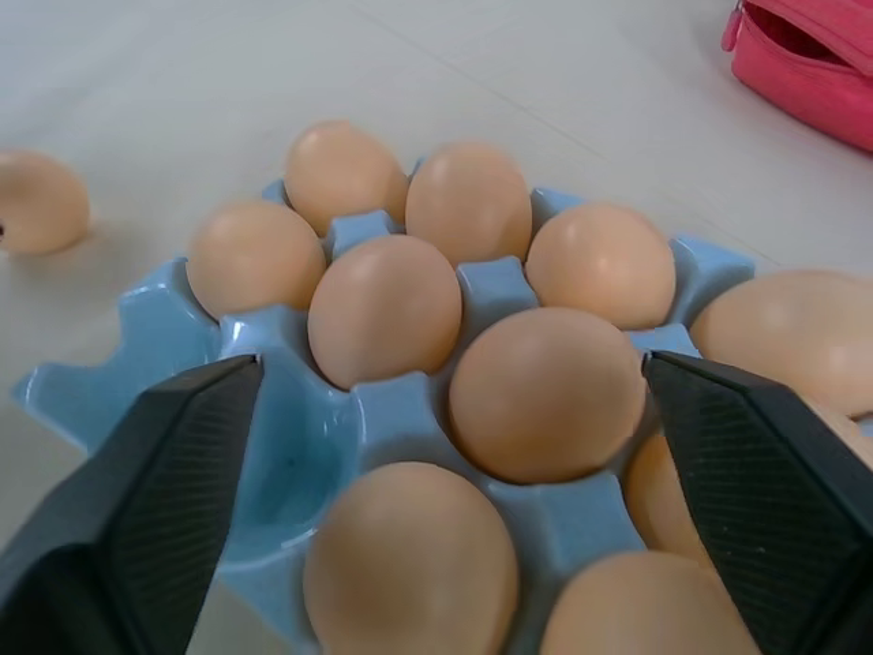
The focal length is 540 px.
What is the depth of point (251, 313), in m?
0.152
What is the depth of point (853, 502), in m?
0.056
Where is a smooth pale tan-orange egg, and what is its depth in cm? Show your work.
Location: (411, 572)
Edges: (307, 558), (514, 558)
Span in pixels = 514 − 307 = 207 px
Physical span ≈ 3.8 cm
Distance from the camera = focal length × physical span / span in pixels = 540 × 3.8 / 207 = 9.9 cm
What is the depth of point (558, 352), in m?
0.115
